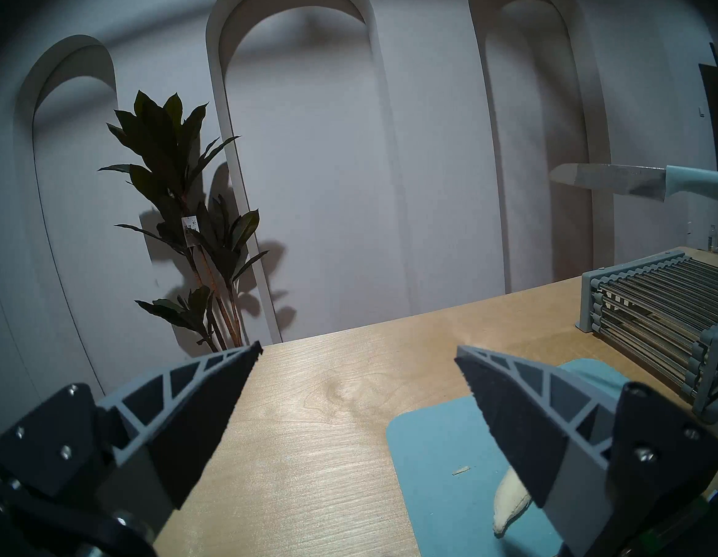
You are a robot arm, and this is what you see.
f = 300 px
Please report the distance between the lens and the spot at [395, 103]. (Unit: metres) Number only.
Answer:
1.34
Say which is more distant from the camera: the spot at [72, 231] or the spot at [141, 387].
Answer:
spot at [72, 231]
distance camera the spot at [209, 217]
(Unit: metres) Number only.
Answer:
1.28
For this image, is the spot at [190, 198] less than 2.2 metres away from the camera? Answer yes or no.
Answer:
Yes.
Could you figure out which of the spot at [399, 5] and the spot at [646, 235] is farther away?
Answer:
spot at [646, 235]
how far between the spot at [395, 103] and the spot at [646, 235]
(Unit: metres) Number only.
Answer:
1.83
Now find how far the spot at [209, 217] is from the spot at [72, 231]. (Unit: metres) Number only.
Answer:
1.02
